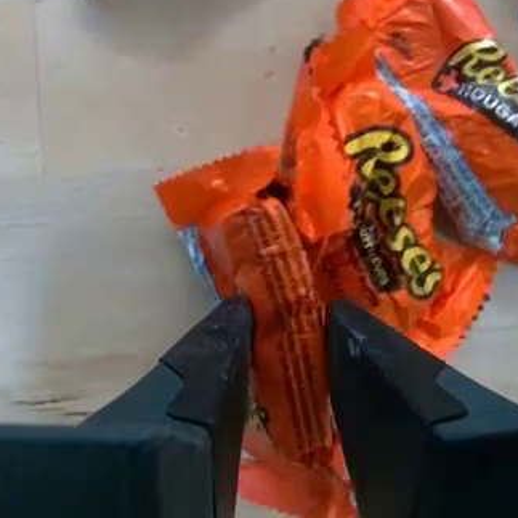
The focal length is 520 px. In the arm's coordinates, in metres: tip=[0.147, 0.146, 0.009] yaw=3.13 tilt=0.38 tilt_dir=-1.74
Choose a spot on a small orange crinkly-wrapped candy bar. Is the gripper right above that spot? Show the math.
Small orange crinkly-wrapped candy bar: pixel (281, 302)
Spot straight below the gripper: (292, 324)
Error right in the picture ≈ -0.003 m
Error up in the picture ≈ 0.006 m
Picture right, in the arm's axes = (cos(yaw), sin(yaw)) = (cos(3.13), sin(3.13)) = (-1.000, 0.012)
Picture up, in the arm's axes = (-sin(yaw), cos(yaw)) = (-0.012, -1.000)
Move = error right * picture right + error up * picture up = -0.003 * (-1.000, 0.012) + 0.006 * (-0.012, -1.000) = (0.003, -0.006) m
New position = tip + move = (0.147, 0.146) + (0.003, -0.006) = (0.150, 0.140) m
Distance to move = sqrt(0.003^2 + (-0.006)^2) = 0.007 m
Lined up (within 0.02 m)? 0.007 < 0.02, so yes
